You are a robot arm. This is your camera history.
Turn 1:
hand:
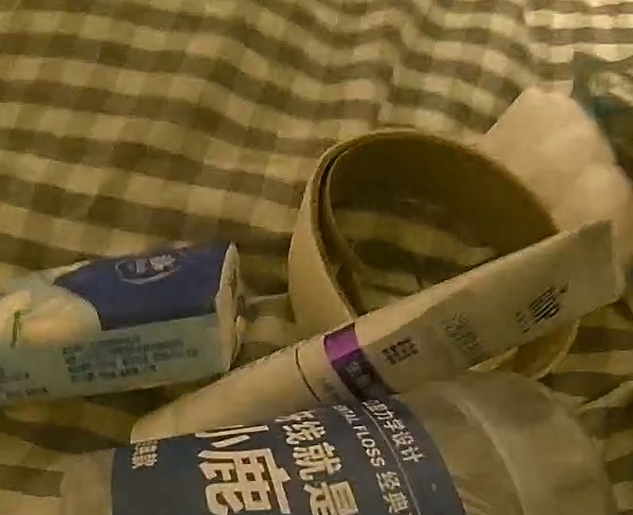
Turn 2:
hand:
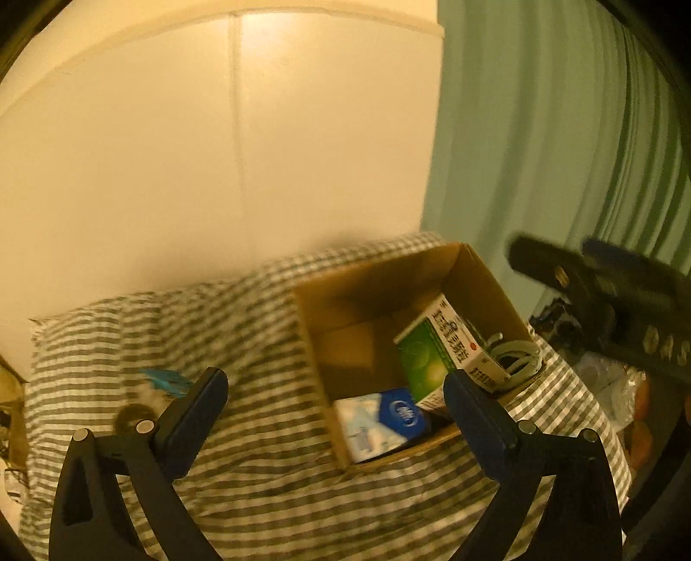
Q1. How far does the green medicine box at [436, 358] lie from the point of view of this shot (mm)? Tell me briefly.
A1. 215 mm, roughly.

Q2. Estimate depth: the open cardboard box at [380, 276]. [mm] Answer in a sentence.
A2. That's 291 mm.

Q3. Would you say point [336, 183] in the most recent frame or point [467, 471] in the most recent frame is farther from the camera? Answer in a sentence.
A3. It would be point [336, 183] in the most recent frame.

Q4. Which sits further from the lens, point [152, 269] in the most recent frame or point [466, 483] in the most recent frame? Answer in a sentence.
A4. Point [152, 269] in the most recent frame lies farther out.

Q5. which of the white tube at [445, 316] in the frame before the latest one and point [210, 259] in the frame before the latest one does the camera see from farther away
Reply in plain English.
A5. Looks like point [210, 259] in the frame before the latest one.

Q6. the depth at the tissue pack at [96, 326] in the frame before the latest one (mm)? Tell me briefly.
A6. About 116 mm.

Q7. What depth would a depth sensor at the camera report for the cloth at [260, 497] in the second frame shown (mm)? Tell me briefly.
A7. Depth: 189 mm.

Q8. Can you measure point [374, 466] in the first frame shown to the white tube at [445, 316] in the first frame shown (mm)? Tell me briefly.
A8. About 32 mm, straight-line.

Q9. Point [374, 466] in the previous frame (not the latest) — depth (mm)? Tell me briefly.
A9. Estimated at 80 mm.

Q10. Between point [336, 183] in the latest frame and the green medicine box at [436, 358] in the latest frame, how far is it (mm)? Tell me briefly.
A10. Around 298 mm, point to point.

